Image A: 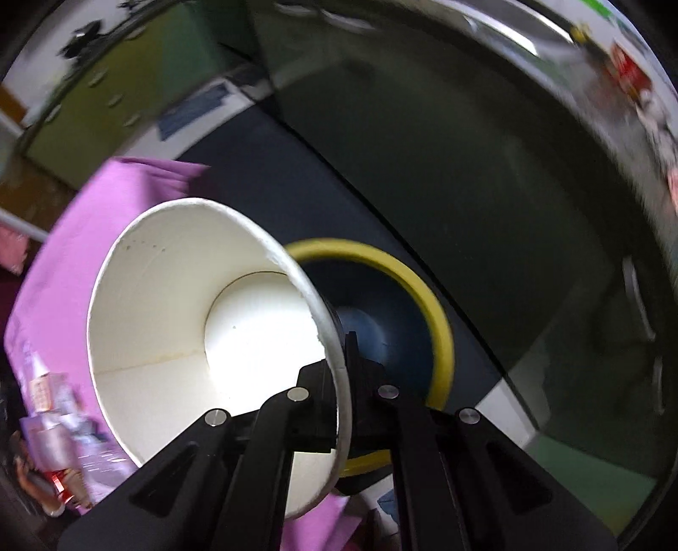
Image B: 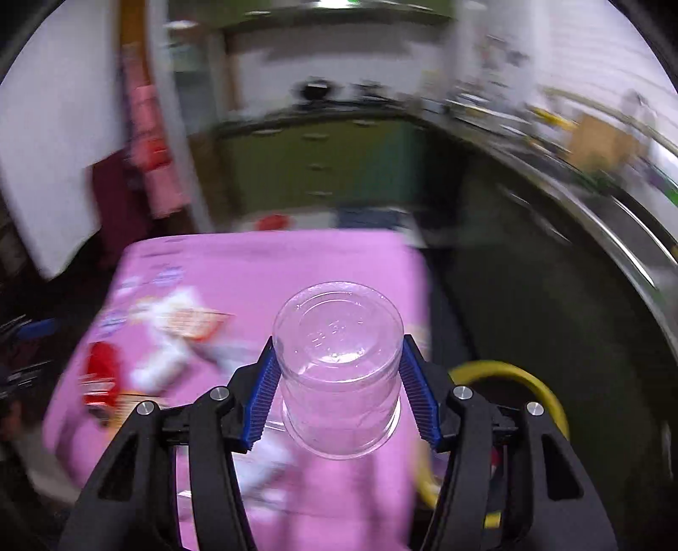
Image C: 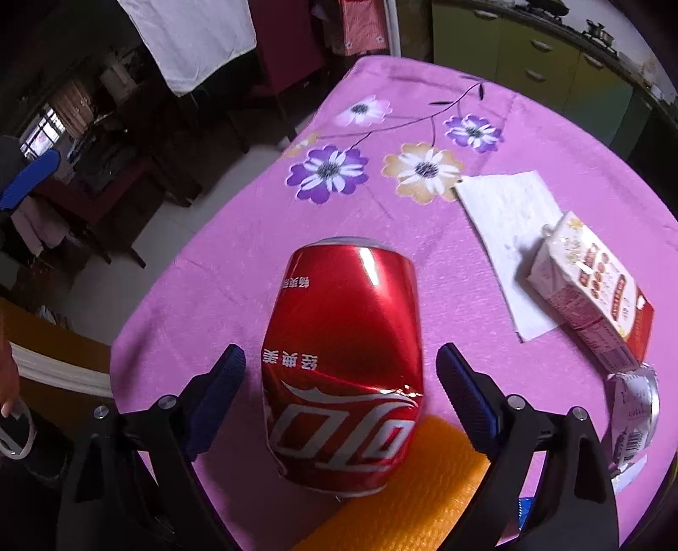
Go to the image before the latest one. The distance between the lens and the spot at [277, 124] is 58 in.
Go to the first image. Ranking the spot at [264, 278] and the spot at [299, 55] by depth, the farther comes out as the spot at [299, 55].
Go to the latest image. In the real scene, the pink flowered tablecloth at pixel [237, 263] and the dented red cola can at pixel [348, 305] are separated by 5 in, point to point.
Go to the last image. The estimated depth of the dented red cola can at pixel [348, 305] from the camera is 4 in.
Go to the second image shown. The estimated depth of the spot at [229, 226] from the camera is 71 in.
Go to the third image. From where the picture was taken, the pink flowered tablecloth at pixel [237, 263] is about 8 in away.
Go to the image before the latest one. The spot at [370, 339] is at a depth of 4 in.
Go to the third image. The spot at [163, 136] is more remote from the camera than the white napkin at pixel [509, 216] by 32 in.
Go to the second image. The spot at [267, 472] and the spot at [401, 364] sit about 8 in from each other.
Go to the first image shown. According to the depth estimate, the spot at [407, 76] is 12 in from the camera.
